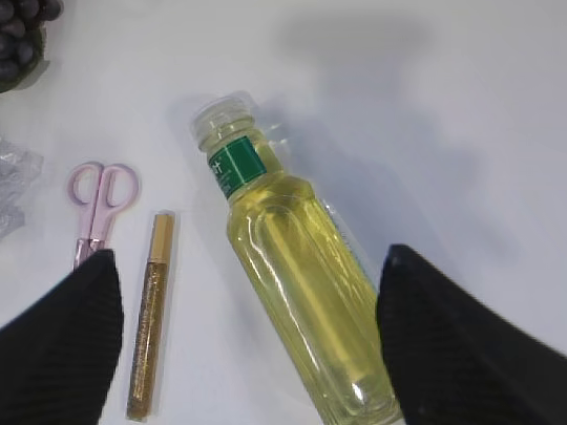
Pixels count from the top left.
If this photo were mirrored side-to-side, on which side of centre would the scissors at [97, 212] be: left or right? Right
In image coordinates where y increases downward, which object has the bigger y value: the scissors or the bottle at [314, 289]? The bottle
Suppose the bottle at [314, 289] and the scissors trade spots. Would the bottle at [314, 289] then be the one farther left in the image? Yes
